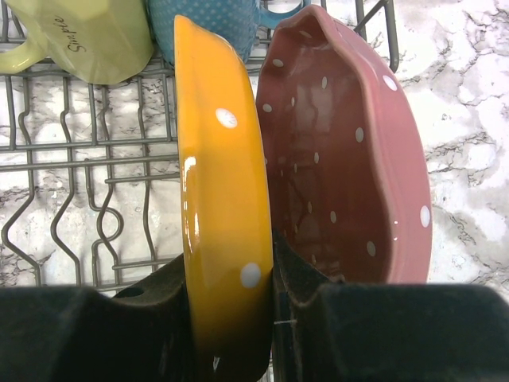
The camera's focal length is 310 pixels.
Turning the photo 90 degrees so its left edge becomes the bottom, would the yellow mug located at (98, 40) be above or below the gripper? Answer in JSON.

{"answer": "below"}

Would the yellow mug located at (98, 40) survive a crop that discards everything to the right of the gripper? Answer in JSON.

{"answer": "yes"}

